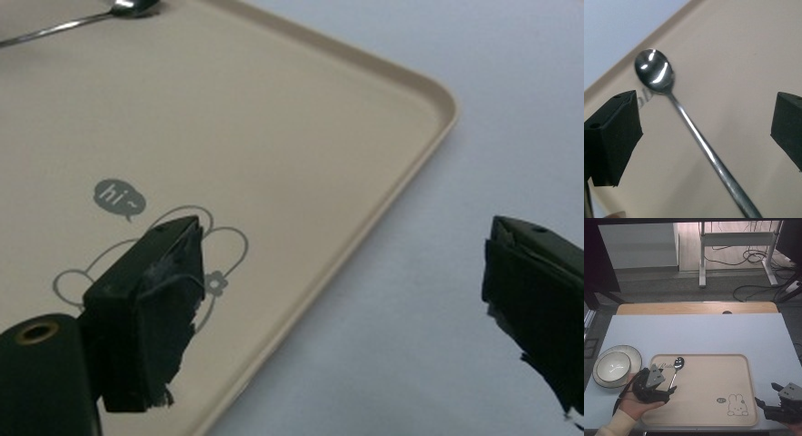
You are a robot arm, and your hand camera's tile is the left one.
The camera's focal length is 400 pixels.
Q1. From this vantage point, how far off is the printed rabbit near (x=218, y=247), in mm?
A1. That's 189 millimeters.

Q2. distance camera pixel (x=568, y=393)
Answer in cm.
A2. About 6.9 centimeters.

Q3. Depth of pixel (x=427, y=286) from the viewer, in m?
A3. It's roughly 0.177 meters from the lens.

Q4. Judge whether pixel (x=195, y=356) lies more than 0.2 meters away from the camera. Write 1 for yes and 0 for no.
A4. 0

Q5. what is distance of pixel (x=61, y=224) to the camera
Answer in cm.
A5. Pixel (x=61, y=224) sits about 19.7 centimeters away.

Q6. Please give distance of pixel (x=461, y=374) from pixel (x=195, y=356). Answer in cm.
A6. approx 10.5 centimeters

